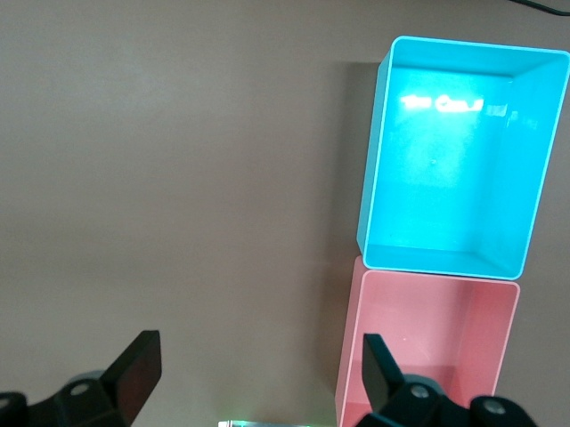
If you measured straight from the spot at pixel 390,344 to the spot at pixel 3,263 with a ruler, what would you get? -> They're about 721 millimetres apart.
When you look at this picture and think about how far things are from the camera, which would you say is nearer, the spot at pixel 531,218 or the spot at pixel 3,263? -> the spot at pixel 531,218
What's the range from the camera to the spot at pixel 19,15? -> Its depth is about 531 millimetres.
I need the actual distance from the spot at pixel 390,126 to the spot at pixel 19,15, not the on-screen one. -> I get 607 millimetres.
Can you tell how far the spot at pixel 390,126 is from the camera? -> Approximately 562 millimetres.
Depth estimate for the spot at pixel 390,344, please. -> It's 643 millimetres away.
